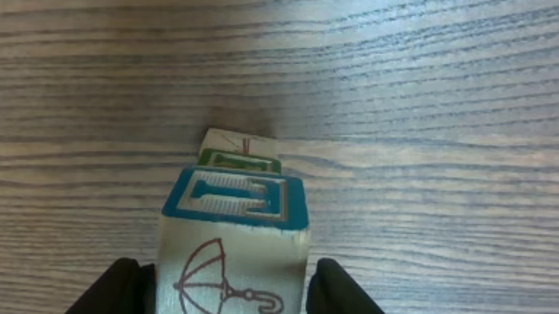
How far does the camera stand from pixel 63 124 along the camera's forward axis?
208 millimetres

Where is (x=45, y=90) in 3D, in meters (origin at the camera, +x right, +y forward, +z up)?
(-0.107, 0.203, 0.030)

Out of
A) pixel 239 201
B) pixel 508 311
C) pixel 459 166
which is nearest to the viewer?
pixel 239 201

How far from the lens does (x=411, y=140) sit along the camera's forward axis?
0.213 metres

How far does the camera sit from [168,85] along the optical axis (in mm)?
203

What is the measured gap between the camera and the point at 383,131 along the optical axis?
8.31 inches

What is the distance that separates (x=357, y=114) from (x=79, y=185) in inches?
5.23

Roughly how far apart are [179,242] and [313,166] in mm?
126

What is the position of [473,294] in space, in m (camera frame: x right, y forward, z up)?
(0.088, 0.236, -0.063)

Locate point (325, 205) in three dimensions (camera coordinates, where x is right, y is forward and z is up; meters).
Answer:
(0.020, 0.222, -0.022)

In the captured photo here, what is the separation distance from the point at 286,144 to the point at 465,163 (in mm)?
77

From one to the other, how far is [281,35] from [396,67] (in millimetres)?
49

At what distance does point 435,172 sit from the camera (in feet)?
0.713

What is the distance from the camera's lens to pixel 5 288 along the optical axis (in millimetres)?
236

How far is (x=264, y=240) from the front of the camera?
96 mm

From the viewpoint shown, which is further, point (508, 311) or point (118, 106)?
point (508, 311)

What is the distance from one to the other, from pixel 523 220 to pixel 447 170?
4.1 cm

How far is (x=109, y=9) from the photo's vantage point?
0.631ft

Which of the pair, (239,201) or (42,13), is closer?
(239,201)

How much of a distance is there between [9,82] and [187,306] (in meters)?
0.162

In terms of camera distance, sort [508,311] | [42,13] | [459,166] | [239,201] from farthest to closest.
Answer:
[508,311] > [459,166] > [42,13] > [239,201]

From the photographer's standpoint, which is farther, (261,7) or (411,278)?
(411,278)

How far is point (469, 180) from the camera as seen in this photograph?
0.717 feet
